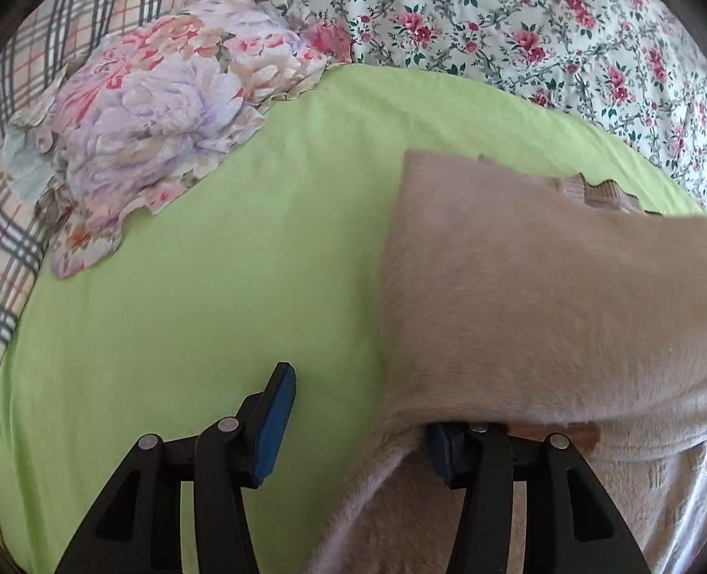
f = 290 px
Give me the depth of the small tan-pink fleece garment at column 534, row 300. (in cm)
8.7 cm
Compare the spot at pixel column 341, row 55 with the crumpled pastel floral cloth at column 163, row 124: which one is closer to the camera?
the crumpled pastel floral cloth at column 163, row 124
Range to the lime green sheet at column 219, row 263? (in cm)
15.7 cm
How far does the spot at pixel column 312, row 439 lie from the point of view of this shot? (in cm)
10.2 cm
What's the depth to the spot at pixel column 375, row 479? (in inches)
3.0 in
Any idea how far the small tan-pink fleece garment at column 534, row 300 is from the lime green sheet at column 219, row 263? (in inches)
6.4 in
